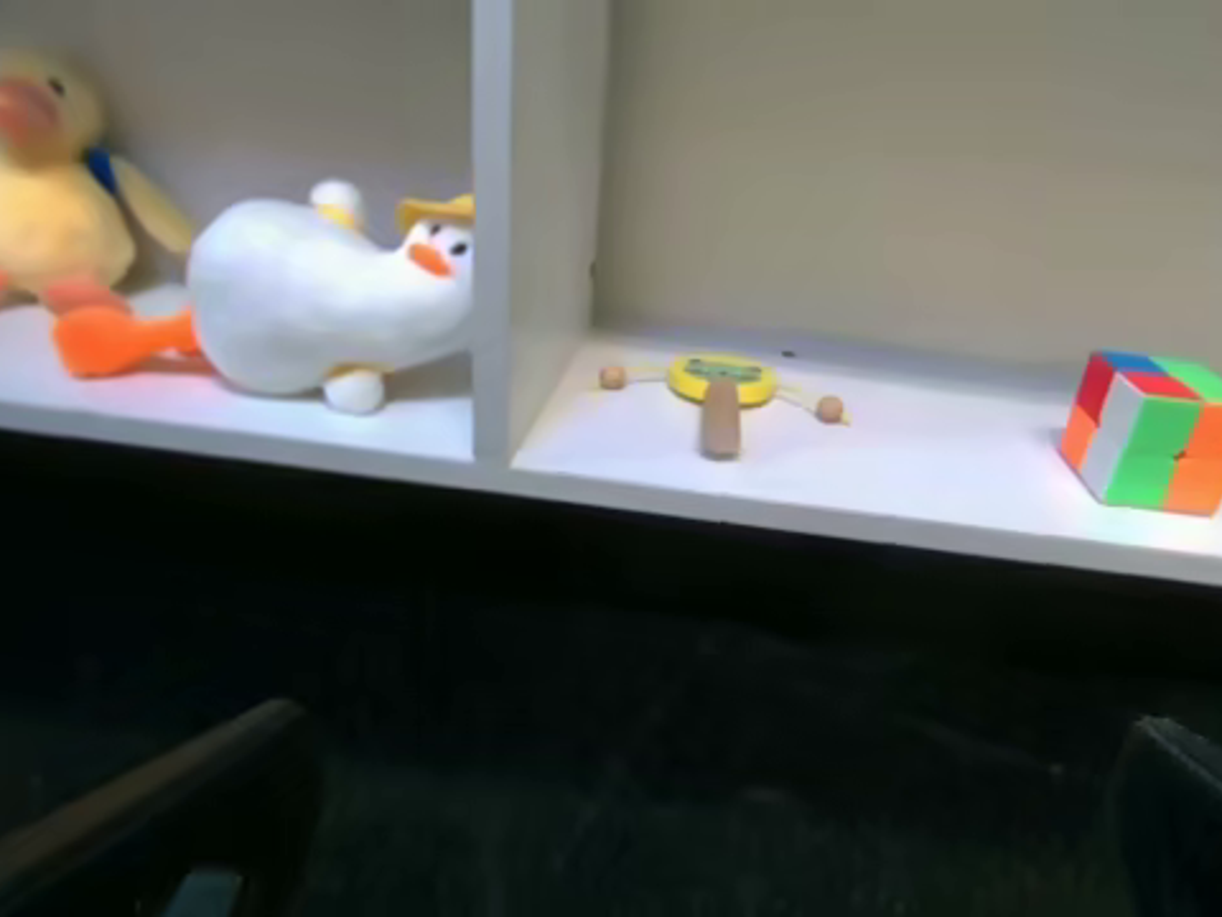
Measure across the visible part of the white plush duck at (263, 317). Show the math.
Real span: about 7.5 cm
Endpoints: (255, 391), (277, 202)
Apparent span = sqrt((277 - 255)^2 + (391 - 202)^2) = 190 px
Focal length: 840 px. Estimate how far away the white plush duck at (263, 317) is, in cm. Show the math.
Depth = focal length * real span / apparent span = 840 * 7.5 / 190 = 33.2 cm
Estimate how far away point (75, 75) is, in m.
0.388
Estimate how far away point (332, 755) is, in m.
0.296
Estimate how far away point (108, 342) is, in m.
0.336
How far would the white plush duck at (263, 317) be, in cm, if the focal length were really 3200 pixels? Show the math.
Depth = focal length * real span / apparent span = 3200 * 7.5 / 190 = 126.3 cm
